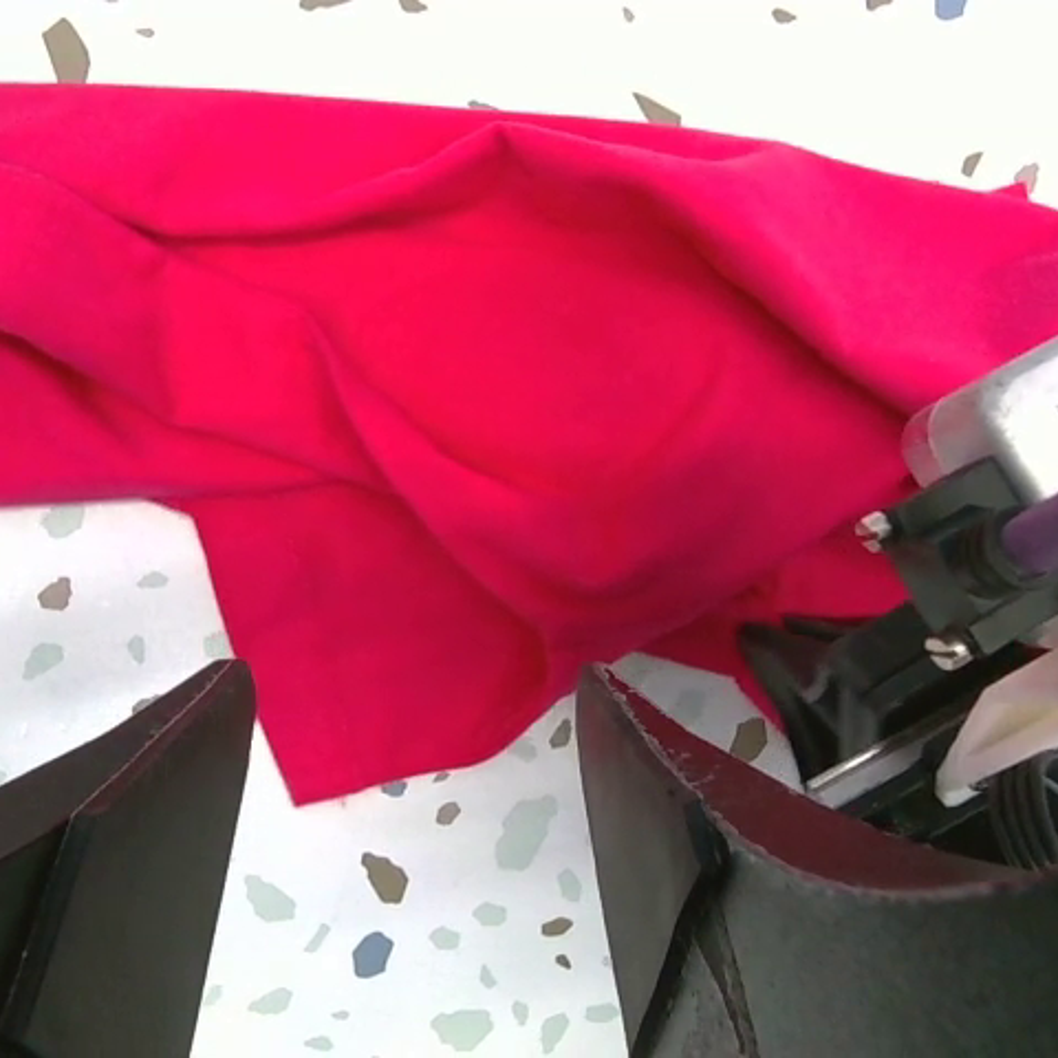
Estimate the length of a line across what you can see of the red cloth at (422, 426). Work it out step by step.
Physical span ≈ 20.2 cm
Edge pixels: (393, 778), (450, 110)
Span in pixels = √((450 - 393)² + (778 - 110)²) = 670 px
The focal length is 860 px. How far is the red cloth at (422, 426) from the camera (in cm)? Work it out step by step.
Depth = focal length × physical span / span in pixels = 860 × 20.2 / 670 = 25.9 cm
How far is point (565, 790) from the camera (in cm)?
27.7
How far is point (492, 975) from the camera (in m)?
0.278
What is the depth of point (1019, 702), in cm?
14.6
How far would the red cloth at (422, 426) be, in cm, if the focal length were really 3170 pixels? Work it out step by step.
Depth = focal length × physical span / span in pixels = 3170 × 20.2 / 670 = 95.6 cm
